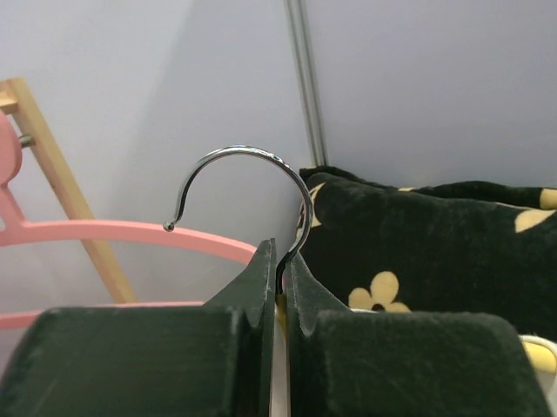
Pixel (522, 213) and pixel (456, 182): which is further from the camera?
pixel (456, 182)
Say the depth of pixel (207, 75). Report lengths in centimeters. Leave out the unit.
58
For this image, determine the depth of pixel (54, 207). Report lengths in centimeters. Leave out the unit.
45
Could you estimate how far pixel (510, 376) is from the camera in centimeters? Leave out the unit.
3
